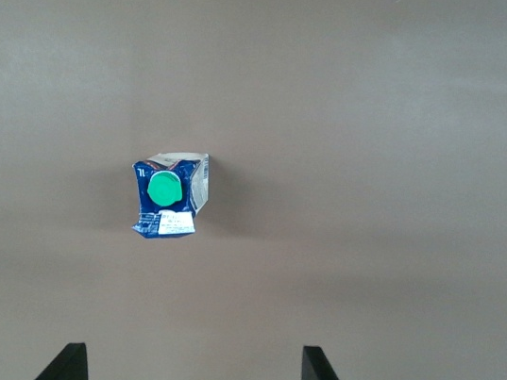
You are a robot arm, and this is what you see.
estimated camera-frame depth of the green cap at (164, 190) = 35 cm.
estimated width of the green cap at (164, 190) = 3 cm.
